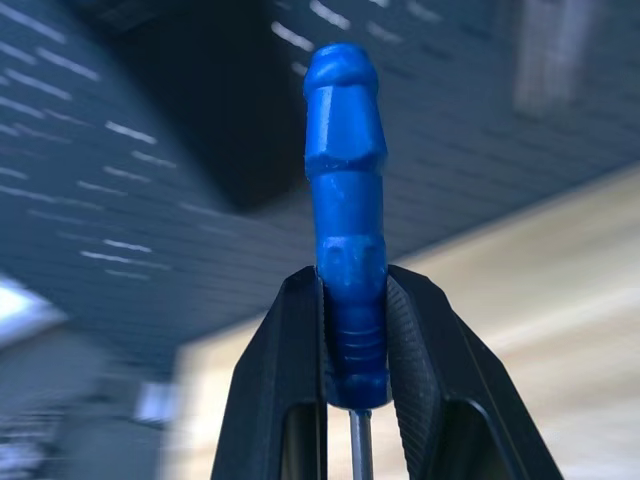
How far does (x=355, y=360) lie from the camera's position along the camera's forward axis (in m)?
0.09

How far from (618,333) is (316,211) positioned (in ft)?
0.81

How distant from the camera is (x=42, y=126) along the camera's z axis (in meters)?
0.27

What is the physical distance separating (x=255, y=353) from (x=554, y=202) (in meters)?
0.33

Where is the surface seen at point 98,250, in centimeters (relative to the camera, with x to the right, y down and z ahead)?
(-20.3, 0.8, 36.0)

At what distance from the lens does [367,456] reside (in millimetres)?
98

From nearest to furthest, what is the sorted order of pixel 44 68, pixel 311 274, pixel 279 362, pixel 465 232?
pixel 279 362, pixel 311 274, pixel 44 68, pixel 465 232

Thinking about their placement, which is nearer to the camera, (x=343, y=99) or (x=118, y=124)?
(x=343, y=99)

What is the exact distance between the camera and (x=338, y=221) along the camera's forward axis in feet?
0.30

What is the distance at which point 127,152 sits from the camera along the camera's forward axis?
28.6 cm

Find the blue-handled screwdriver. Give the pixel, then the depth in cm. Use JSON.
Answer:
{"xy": [345, 151], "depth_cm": 9.1}

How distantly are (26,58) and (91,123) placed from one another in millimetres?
49

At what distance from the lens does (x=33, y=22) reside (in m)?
0.22

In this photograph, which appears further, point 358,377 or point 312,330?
point 358,377

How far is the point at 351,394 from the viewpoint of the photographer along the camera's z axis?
0.09 m

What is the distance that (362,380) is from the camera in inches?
3.57

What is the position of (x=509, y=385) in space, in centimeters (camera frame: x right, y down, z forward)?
(3.1, 2.3, 6.4)

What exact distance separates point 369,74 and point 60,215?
1.076 feet
